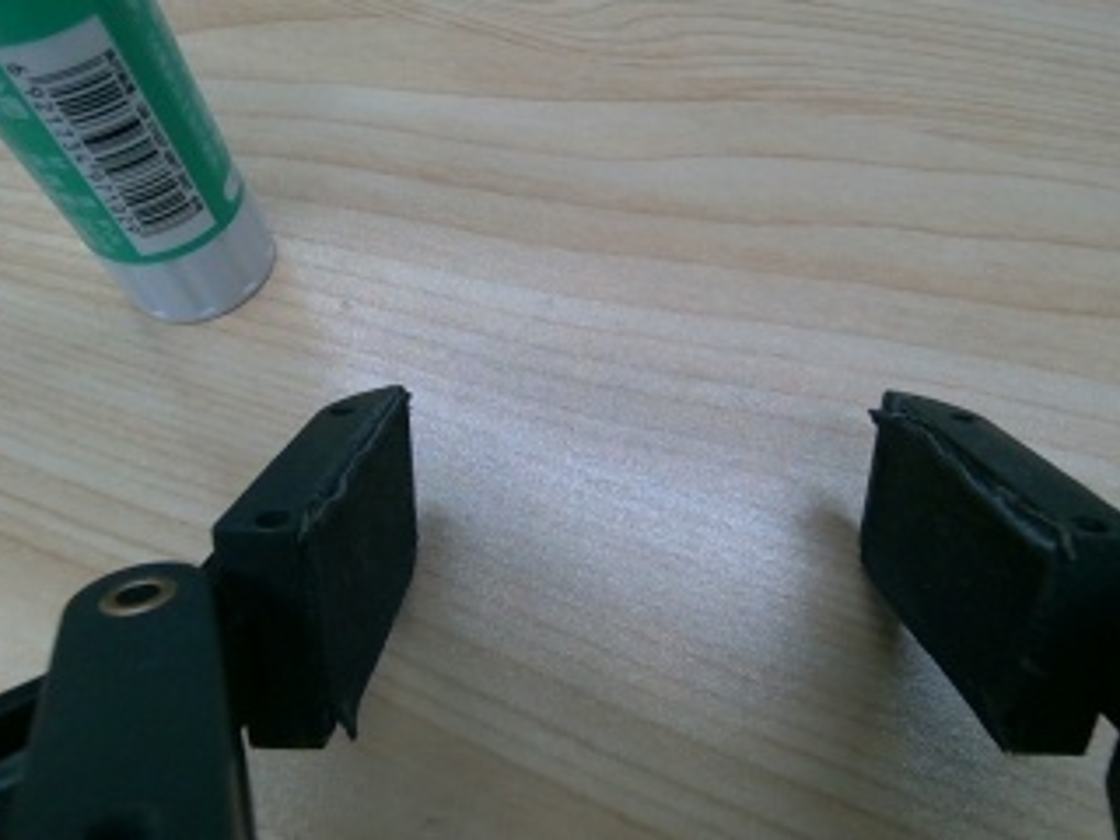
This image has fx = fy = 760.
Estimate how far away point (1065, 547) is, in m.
0.062
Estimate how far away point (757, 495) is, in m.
0.110
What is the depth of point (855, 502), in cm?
11.0
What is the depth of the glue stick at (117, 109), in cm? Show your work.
True size ≈ 2.4 cm
Endpoints: (35, 177), (181, 57)
Size in pixels = √((181 − 35)² + (177 − 57)²) = 189 px
Depth = focal length × true size / size in pixels = 760 × 2.4 / 189 = 9.7 cm
